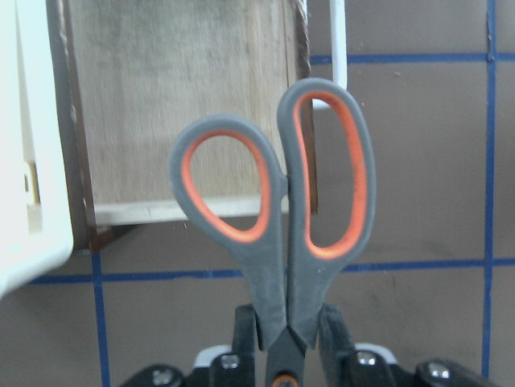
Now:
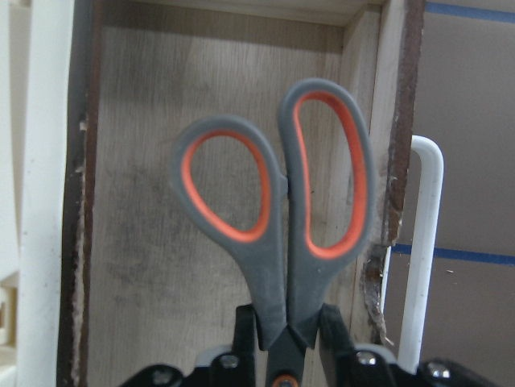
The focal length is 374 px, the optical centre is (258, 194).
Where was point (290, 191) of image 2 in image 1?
moved
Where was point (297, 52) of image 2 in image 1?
out of view
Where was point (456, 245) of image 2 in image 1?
[399, 52]
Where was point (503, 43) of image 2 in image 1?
out of view
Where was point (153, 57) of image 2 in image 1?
out of view
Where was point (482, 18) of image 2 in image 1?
out of view
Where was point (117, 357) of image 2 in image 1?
[107, 115]
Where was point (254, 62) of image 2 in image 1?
out of view
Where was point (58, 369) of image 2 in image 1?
[50, 29]
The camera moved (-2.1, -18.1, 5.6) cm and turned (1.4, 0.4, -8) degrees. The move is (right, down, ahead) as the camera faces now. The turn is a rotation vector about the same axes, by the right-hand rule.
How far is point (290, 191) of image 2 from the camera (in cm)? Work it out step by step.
Same point in image 1: it moved, so can't triangulate
Depth ≈ 14.8 cm
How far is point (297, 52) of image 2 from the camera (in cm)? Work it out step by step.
Same point in image 1: out of view, so can't triangulate
Depth ≈ 24.0 cm
